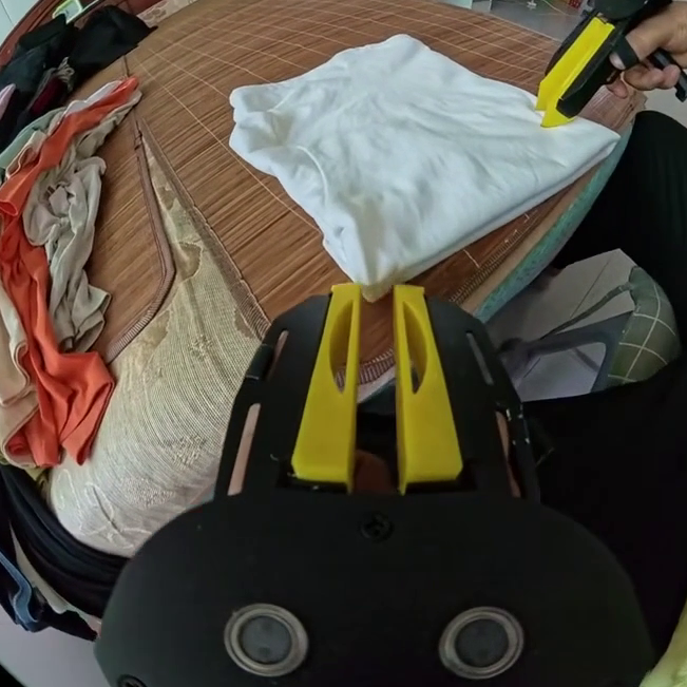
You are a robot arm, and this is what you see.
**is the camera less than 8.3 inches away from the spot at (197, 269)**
no

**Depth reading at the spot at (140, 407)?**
approximately 9.1 inches

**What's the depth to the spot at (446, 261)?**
approximately 9.0 inches

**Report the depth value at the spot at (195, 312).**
approximately 10.4 inches

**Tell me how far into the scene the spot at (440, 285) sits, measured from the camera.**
approximately 8.9 inches

